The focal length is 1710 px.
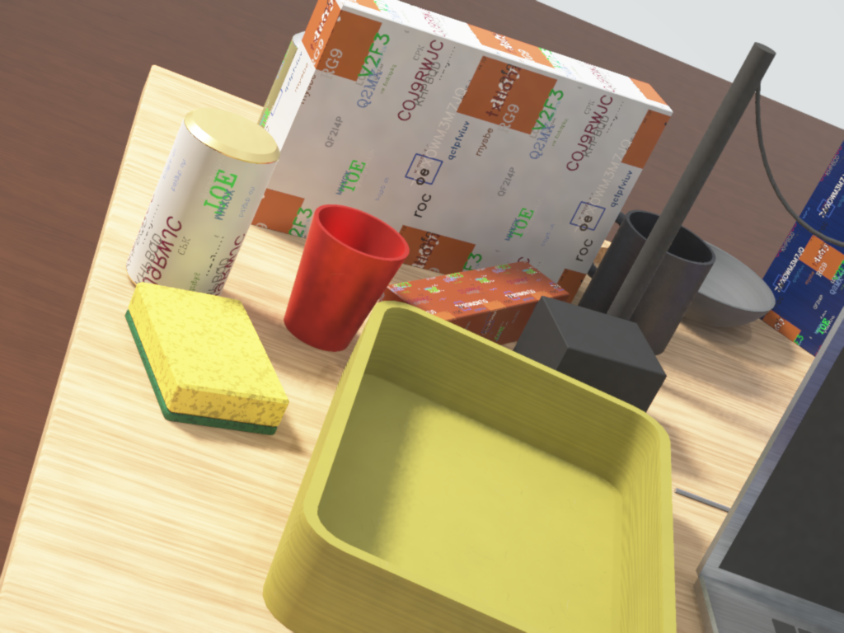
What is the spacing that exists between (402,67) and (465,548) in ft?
1.30

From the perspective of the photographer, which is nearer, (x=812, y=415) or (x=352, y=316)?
(x=812, y=415)

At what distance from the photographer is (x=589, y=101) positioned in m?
1.31

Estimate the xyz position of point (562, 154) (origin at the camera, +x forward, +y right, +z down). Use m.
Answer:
(1.328, 0.109, -0.126)

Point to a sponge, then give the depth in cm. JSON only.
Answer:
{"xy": [205, 360], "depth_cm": 103.3}

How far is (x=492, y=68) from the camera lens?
4.169 feet

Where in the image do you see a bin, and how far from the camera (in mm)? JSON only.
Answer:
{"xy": [475, 497], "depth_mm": 1078}

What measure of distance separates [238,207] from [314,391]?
129mm

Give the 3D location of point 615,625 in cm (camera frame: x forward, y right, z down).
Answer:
(101.8, 11.5, 18.4)

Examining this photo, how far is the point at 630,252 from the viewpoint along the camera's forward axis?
1.36 meters

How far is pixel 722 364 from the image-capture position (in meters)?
1.44

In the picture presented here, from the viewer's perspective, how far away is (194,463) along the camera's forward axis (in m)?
0.98

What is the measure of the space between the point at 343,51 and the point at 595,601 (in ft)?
1.46

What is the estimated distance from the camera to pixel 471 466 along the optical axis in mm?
1109

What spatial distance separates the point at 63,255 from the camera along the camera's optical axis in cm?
290.0

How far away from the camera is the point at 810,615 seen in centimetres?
111.0

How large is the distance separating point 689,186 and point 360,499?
1.323 ft

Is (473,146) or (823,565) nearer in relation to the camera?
(823,565)

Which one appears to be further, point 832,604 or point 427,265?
point 427,265
